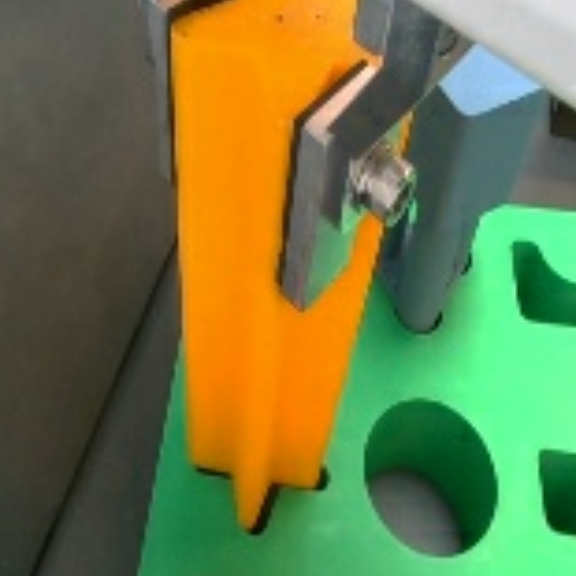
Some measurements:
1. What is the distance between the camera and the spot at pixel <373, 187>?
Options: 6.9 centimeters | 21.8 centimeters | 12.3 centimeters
12.3 centimeters
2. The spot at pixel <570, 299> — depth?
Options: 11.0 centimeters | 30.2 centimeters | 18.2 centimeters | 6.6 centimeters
30.2 centimeters
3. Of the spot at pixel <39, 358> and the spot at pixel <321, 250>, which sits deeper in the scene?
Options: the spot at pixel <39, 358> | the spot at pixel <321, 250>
the spot at pixel <39, 358>
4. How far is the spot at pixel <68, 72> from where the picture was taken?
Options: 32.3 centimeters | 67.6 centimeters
32.3 centimeters
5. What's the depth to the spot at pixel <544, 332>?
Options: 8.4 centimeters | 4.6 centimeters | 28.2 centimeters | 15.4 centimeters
28.2 centimeters
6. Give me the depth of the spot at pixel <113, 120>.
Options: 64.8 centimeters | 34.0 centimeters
34.0 centimeters
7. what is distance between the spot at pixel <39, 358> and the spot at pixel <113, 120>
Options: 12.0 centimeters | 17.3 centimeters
12.0 centimeters
